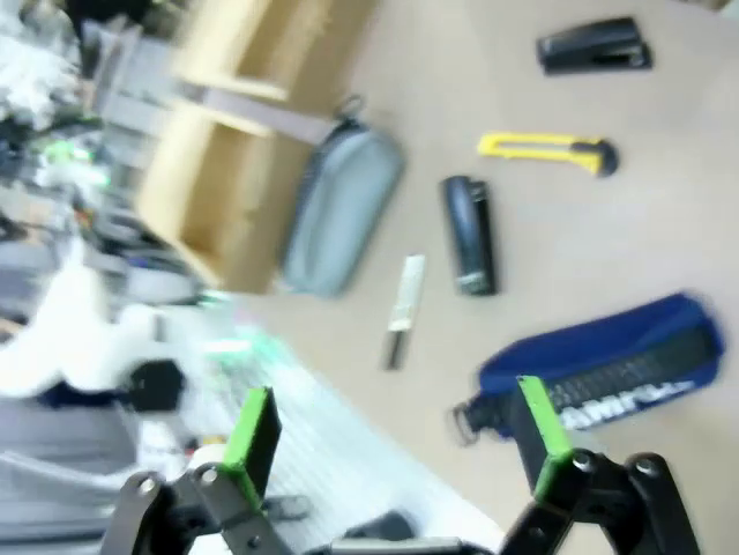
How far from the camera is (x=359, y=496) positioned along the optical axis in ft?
2.209

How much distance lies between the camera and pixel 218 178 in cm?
69.3

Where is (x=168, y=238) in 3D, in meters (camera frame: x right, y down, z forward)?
(-0.375, -0.088, 0.720)

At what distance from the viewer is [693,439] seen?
0.873 ft

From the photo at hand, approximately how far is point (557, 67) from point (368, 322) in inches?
14.39

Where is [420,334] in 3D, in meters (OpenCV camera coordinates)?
(0.057, 0.055, 0.467)

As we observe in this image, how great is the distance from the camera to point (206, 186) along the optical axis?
68.2 centimetres

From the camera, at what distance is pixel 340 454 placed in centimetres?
71.4

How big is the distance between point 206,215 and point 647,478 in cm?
74.3

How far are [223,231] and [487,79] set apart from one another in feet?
1.740

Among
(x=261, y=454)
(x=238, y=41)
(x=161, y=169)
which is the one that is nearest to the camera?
(x=261, y=454)

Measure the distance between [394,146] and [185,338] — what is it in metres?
0.585

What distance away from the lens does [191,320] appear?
2.689 ft

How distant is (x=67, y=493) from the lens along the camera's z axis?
192.1cm

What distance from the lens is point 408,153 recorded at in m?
0.498

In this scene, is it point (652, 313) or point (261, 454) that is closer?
point (261, 454)

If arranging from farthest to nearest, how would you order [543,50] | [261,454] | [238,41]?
1. [238,41]
2. [543,50]
3. [261,454]

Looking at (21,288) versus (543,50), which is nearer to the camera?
(543,50)

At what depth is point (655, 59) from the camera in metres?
0.306

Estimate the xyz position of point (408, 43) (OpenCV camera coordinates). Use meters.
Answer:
(0.053, -0.331, 0.509)

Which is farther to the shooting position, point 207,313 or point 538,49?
point 207,313

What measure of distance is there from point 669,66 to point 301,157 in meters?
0.482

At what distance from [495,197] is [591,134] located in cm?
12.1
